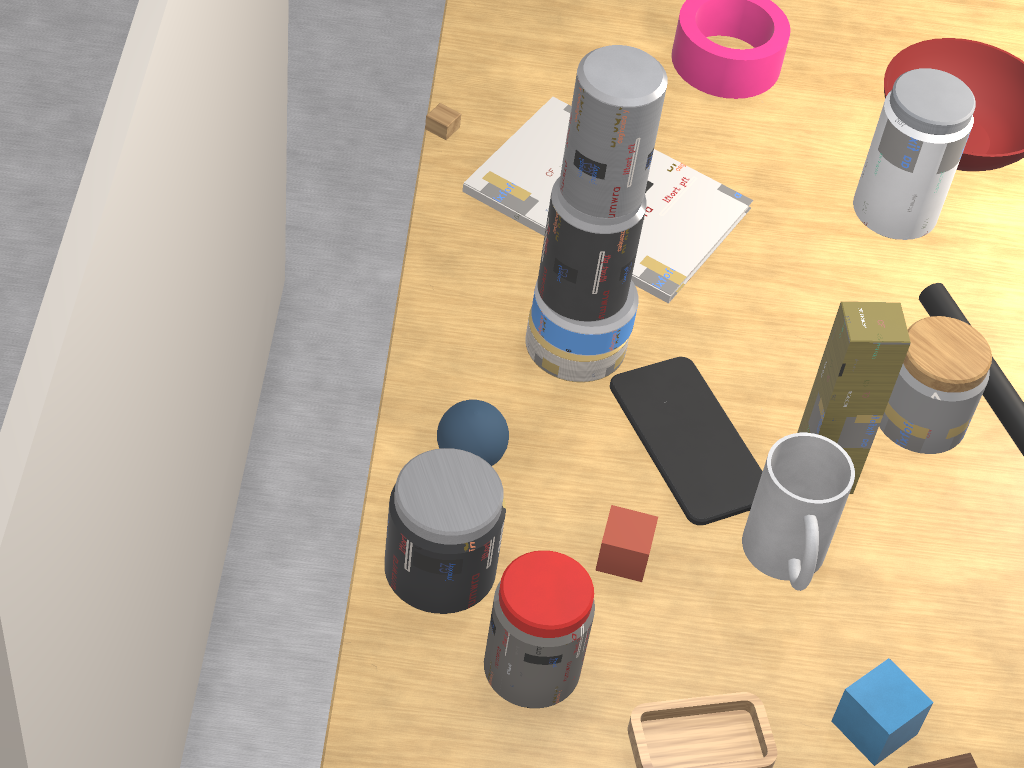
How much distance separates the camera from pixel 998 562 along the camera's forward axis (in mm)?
1558

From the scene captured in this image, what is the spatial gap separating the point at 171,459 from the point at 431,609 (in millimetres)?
368

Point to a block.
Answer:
(626, 543)

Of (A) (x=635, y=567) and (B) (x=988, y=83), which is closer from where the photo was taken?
(A) (x=635, y=567)

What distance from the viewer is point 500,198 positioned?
5.739 feet

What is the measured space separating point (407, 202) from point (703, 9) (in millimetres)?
805

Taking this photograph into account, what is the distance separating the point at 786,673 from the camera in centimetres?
147.3

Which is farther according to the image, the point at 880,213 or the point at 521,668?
the point at 880,213

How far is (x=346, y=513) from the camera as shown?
2293 mm

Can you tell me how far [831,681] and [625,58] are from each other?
485mm

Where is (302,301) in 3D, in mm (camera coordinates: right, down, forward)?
(-264, -104, 2497)

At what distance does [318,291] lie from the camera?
8.236ft

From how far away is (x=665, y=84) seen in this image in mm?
1430

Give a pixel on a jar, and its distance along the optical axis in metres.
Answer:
(914, 154), 1.694 metres

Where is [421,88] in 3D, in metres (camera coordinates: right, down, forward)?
(-0.127, -0.414, 2.774)

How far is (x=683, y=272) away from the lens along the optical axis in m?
1.71

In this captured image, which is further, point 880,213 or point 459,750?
point 880,213

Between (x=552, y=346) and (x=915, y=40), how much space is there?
0.59 metres

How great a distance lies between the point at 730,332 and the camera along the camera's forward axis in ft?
5.54
